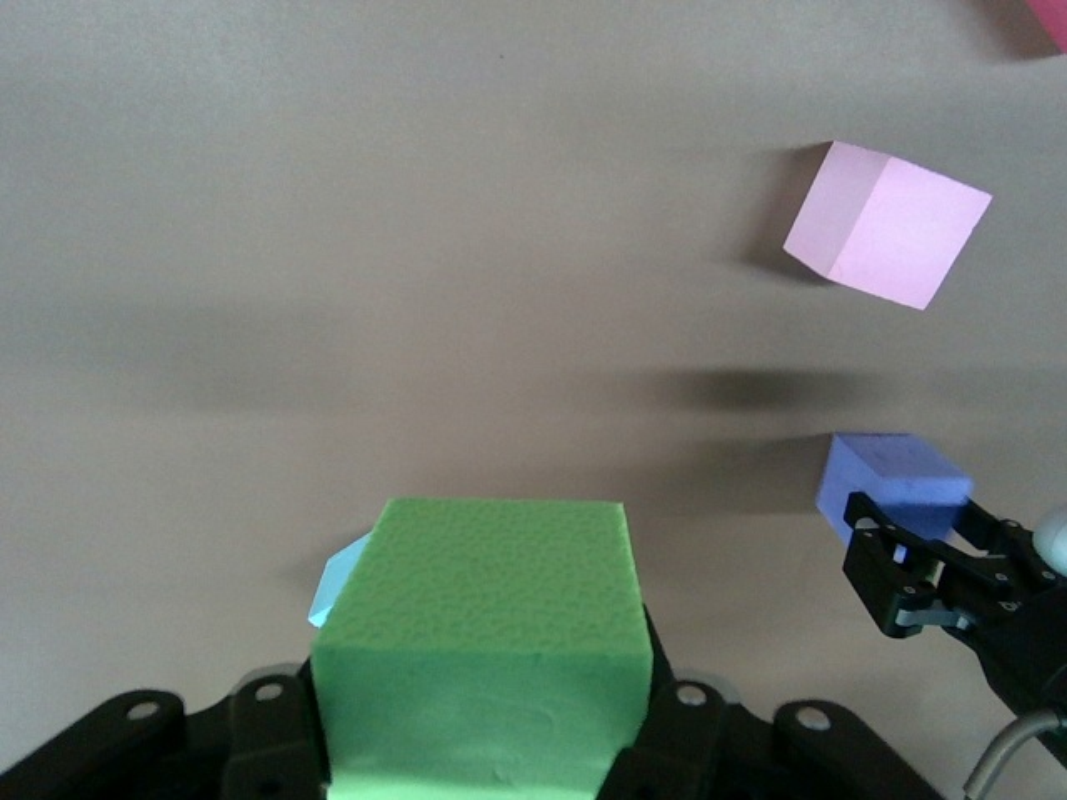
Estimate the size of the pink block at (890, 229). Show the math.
True size ≈ 8.0 cm
Endpoints: (807, 196), (956, 255)
Size in the image = √((956 - 807)² + (255 - 196)²) = 160 px
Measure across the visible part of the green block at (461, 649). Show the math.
True size ≈ 6.1 cm
Endpoints: (312, 649), (649, 649)
Size in the image = 649 - 312 = 337 px
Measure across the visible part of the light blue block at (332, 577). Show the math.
True size ≈ 6.1 cm
Endpoints: (309, 621), (353, 542)
Size in the image = √((353 - 309)² + (621 - 542)²) = 90 px
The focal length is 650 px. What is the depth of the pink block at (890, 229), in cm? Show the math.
Distance from the camera = focal length · true size / size in the image = 650 · 8.0 / 160 = 32.5 cm
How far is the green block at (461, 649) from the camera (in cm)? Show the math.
Distance from the camera = focal length · true size / size in the image = 650 · 6.1 / 337 = 11.8 cm
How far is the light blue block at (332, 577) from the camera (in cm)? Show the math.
Distance from the camera = focal length · true size / size in the image = 650 · 6.1 / 90 = 44.1 cm
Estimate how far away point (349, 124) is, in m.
0.333
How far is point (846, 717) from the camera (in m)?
0.106
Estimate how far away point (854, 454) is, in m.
0.420
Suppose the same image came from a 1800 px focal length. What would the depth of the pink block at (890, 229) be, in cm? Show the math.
Distance from the camera = focal length · true size / size in the image = 1800 · 8.0 / 160 = 90.0 cm
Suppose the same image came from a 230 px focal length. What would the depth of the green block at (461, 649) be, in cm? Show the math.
Distance from the camera = focal length · true size / size in the image = 230 · 6.1 / 337 = 4.2 cm
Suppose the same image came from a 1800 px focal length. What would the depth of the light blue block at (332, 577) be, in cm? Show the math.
Distance from the camera = focal length · true size / size in the image = 1800 · 6.1 / 90 = 122.0 cm
